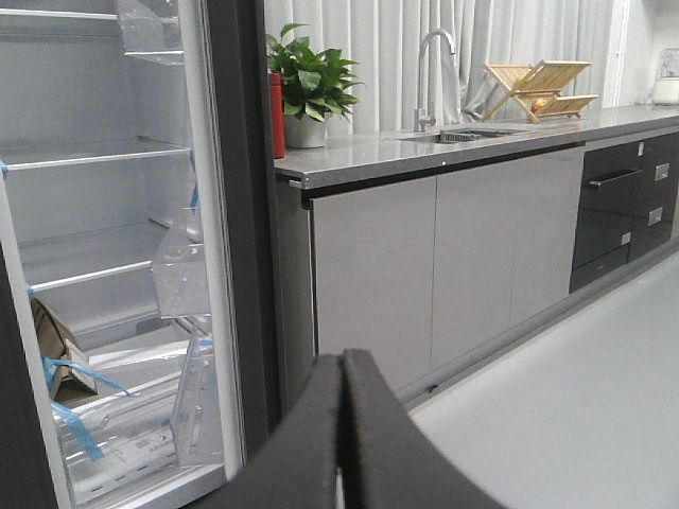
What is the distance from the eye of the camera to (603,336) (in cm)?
208.4

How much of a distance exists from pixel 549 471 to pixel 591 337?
826 mm

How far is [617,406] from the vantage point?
65.72 inches

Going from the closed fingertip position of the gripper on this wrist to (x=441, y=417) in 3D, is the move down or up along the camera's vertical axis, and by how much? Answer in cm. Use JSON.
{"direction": "down", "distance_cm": 50.4}

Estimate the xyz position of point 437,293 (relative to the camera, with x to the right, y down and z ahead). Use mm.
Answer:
(303, 160, 1671)

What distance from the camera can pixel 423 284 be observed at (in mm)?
1610

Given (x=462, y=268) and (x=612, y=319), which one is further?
(x=612, y=319)

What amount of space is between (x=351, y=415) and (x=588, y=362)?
2077 mm

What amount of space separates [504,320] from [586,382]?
347 millimetres

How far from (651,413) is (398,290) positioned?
90.1 centimetres

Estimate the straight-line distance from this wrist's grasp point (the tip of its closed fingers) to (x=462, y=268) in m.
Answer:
1.68

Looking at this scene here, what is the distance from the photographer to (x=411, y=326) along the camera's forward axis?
5.218ft

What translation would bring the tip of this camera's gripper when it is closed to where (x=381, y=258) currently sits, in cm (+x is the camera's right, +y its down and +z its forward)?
(10.6, 1.0, 134.7)

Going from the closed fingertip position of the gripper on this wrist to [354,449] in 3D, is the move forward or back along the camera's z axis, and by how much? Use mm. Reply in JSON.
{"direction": "back", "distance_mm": 35}

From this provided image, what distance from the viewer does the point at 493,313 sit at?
1.94m

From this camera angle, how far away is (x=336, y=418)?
8.6 cm

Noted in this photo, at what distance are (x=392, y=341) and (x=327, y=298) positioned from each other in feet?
1.00

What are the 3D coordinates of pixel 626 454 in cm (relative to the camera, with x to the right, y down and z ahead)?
(79.3, 59.1, 146.8)

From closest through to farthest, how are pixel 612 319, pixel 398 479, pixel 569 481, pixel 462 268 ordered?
pixel 398 479 → pixel 569 481 → pixel 462 268 → pixel 612 319

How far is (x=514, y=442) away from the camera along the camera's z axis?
1516 millimetres

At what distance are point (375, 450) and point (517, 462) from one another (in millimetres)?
1554

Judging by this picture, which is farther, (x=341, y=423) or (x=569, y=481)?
(x=569, y=481)

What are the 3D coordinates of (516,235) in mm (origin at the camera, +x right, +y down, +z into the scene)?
(646, -28, 1950)

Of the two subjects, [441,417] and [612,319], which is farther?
[612,319]

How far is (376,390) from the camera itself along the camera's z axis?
0.309 feet

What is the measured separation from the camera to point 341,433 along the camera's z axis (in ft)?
0.29

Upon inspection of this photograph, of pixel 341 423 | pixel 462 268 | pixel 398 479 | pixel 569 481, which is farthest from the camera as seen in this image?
pixel 462 268
